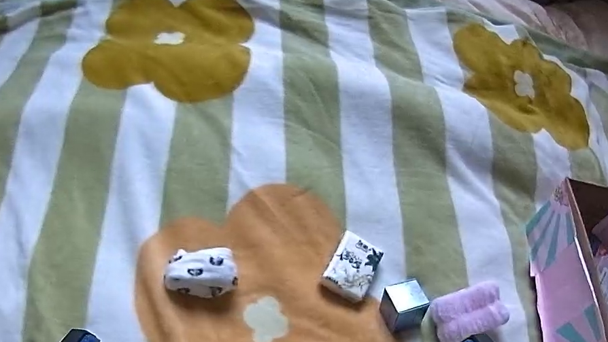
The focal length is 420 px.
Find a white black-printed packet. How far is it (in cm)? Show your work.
Pixel: (352, 266)
Opposite edges: (331, 256), (374, 279)
Size in the image = √((374 - 331)² + (279 - 256)²) = 49 px
Physical size ≈ 5.1 cm
Depth = focal length × physical size / size in the image = 420 × 5.1 / 49 = 43.7 cm
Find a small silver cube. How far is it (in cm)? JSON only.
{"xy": [404, 304], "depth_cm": 39.2}
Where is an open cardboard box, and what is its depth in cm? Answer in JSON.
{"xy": [595, 236], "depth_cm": 46.6}
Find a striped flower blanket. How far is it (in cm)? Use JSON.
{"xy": [281, 127], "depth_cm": 51.1}
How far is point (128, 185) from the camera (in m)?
0.450
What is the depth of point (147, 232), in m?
0.429
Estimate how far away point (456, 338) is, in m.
0.382
